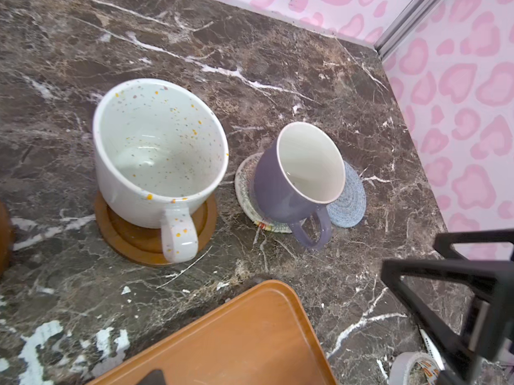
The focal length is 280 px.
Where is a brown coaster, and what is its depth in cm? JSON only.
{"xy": [142, 240], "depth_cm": 26.1}
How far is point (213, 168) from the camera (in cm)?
24.3
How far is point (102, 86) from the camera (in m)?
0.29
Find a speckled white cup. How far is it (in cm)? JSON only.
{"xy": [160, 150], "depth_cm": 28.2}
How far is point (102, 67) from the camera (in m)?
0.30
